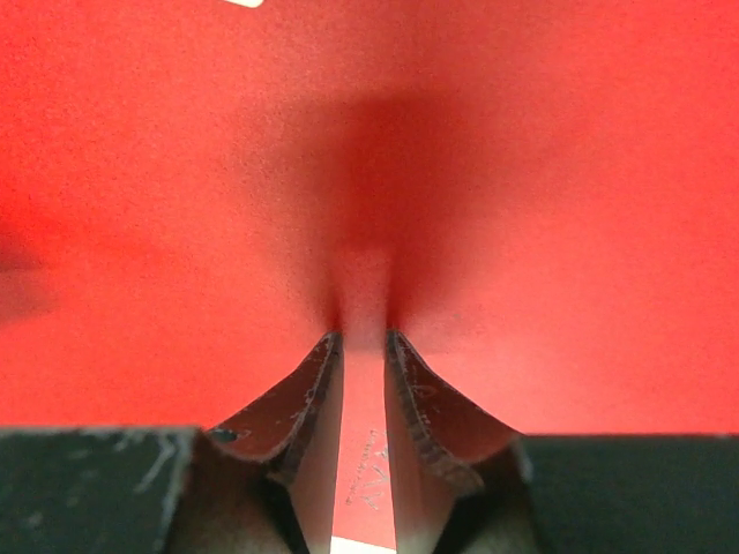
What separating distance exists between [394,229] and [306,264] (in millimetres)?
30

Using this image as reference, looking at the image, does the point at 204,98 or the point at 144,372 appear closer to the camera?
the point at 204,98

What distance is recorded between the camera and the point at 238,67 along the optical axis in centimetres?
13.0

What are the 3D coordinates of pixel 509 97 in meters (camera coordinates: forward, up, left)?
(0.127, 0.046, -0.036)

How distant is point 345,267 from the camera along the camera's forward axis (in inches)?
6.09

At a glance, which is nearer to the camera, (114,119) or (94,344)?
(114,119)

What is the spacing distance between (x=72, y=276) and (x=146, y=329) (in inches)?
1.16

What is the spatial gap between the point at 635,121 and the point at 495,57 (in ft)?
0.133

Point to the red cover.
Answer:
(594, 173)

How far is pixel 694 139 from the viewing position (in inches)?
5.10

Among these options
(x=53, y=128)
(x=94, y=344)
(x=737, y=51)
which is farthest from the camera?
(x=94, y=344)

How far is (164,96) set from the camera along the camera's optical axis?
135 millimetres

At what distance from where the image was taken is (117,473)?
0.031 m

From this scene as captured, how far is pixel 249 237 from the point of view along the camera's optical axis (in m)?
0.153

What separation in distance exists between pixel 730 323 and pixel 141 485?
176 mm

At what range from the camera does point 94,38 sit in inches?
5.03

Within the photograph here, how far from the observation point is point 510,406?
175 mm

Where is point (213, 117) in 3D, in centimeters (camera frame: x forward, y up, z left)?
(13.6, 4.4, 4.4)
